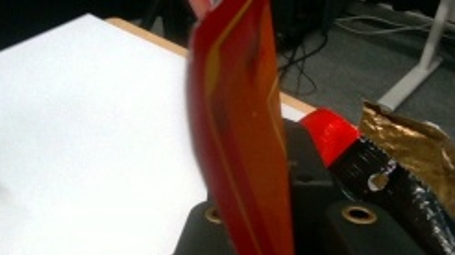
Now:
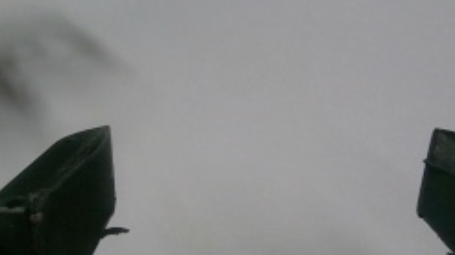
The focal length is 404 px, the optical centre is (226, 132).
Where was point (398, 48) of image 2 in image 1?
[192, 150]
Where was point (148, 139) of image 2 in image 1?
[6, 244]
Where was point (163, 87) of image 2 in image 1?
[21, 199]
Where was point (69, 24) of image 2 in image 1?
out of view
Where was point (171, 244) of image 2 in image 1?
out of view
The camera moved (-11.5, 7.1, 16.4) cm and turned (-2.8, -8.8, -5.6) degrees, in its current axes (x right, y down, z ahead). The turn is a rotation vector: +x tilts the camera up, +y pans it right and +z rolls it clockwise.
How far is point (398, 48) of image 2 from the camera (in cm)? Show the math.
Match in image 1: (192, 150)
Lens distortion: small
With the camera's turn undone = (192, 150) rotated by (2.8, 8.8, 5.6) degrees = (253, 130)
Disparity in x = 253 − 398 = -145 px
Pixels from centre = 253 − 226 = 27 px
Depth = (focal length × move right − pixels from centre × move ahead) ÷ disparity = (404 × (-11.5) − 27 × 16.4) ÷ (-145) = (-4646 − 442.8) ÷ (-145) = -5088.8 ÷ (-145) = 35.1 cm
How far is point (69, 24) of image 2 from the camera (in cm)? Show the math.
Match in image 1: out of view, so can't triangulate
Depth ≈ 41.2 cm
